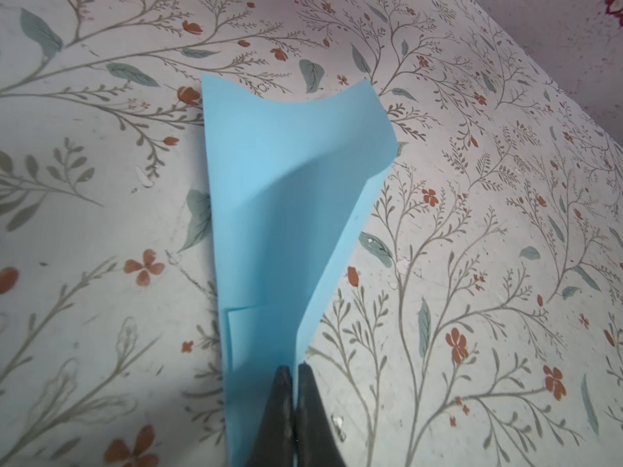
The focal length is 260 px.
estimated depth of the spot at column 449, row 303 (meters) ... 0.15
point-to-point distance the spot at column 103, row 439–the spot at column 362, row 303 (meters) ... 0.10
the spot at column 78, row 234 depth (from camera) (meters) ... 0.09
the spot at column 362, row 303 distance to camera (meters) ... 0.13
